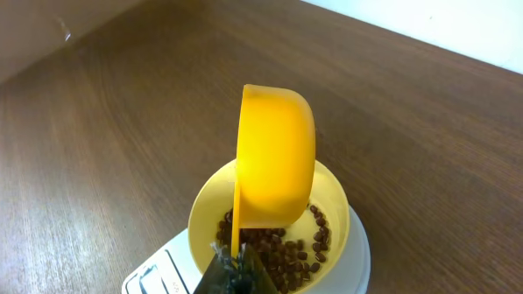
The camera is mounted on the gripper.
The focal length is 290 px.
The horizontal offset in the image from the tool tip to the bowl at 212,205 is 2.5 centimeters left.
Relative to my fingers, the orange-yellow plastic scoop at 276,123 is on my right.
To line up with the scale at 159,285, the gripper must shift left.
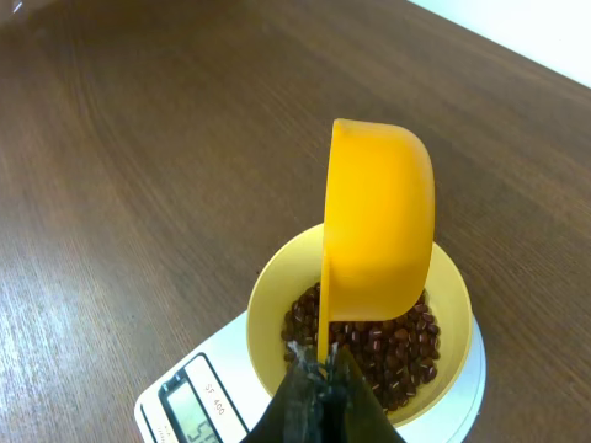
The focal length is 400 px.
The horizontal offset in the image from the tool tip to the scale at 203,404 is 8.4 centimeters left.
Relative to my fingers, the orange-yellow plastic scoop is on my right.
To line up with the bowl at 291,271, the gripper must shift left.
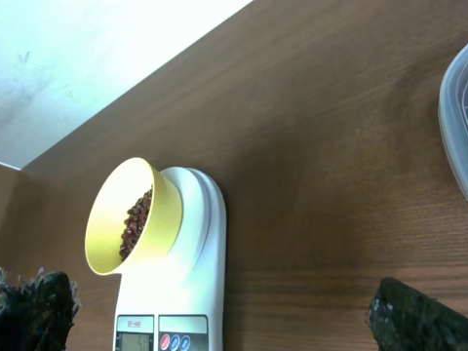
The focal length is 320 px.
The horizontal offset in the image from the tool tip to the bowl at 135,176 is 10.3 centimeters left.
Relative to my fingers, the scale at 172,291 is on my left.
